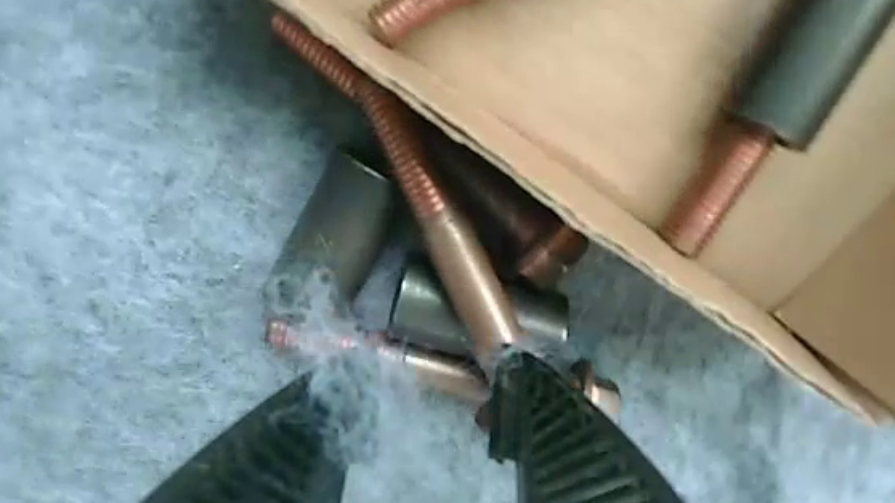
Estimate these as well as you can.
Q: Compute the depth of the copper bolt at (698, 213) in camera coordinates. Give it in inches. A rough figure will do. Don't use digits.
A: six inches
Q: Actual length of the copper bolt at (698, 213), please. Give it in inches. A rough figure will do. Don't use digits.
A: one inch
